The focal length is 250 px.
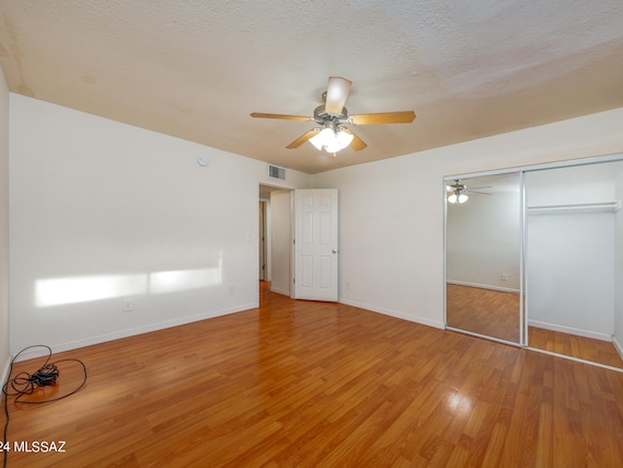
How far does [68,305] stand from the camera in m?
2.68

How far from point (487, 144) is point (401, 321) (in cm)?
259

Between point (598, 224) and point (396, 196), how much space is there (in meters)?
2.28

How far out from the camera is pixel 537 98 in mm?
2135

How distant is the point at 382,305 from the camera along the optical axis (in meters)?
4.02

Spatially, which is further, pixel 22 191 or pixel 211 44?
pixel 22 191

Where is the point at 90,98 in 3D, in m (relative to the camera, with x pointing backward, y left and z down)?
(-2.42, 2.02, -1.25)

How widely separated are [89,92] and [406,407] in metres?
3.68

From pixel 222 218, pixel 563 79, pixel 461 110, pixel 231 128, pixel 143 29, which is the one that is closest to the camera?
pixel 143 29

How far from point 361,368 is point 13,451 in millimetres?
2308

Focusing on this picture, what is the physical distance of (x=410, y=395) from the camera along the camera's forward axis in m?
1.96

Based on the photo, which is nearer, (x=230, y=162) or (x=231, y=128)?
(x=231, y=128)

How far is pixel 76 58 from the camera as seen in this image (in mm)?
1868

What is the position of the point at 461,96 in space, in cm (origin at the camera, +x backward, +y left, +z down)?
(-215, -131, -119)

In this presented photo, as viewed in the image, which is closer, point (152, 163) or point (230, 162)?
point (152, 163)

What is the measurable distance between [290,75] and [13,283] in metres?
3.07

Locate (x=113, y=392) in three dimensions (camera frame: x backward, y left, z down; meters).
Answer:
(-2.01, 1.52, 1.22)

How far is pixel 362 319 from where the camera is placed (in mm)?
3714

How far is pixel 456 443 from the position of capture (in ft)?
4.93

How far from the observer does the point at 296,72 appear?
1.88 metres

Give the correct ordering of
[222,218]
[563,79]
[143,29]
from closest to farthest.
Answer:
[143,29] < [563,79] < [222,218]

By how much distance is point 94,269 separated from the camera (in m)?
2.82

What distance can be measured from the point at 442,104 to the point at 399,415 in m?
2.58
